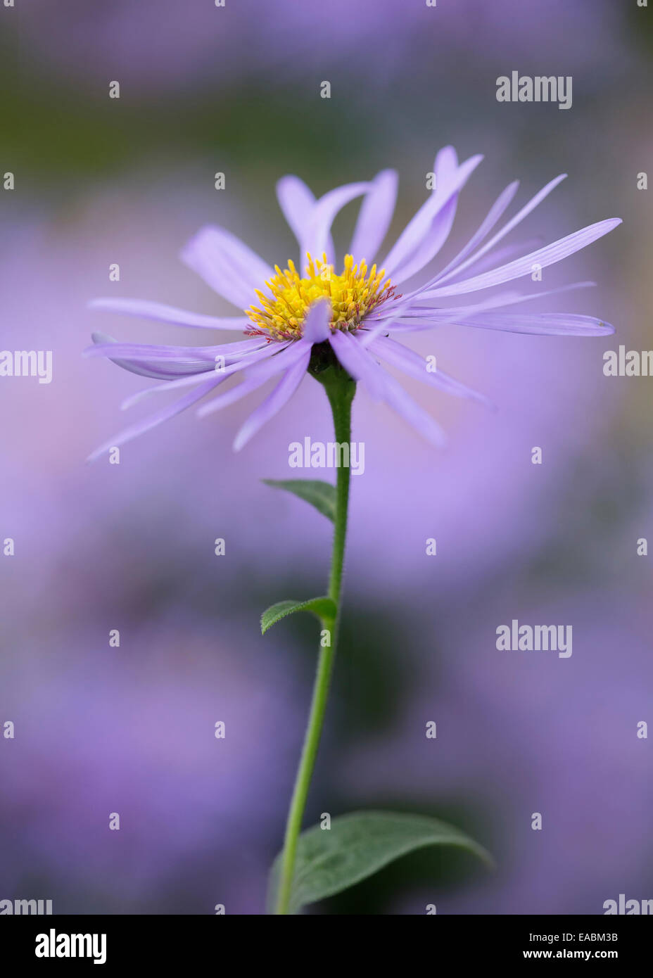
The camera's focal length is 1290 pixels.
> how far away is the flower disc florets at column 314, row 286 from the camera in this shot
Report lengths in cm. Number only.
12
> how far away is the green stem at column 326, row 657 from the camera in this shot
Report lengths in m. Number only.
0.11
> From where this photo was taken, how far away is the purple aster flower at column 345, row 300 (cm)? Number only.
12
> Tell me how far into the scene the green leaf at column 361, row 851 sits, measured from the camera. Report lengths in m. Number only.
0.12
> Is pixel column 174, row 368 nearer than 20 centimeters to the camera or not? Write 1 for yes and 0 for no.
1
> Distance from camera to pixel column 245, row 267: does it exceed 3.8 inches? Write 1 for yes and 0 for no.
1
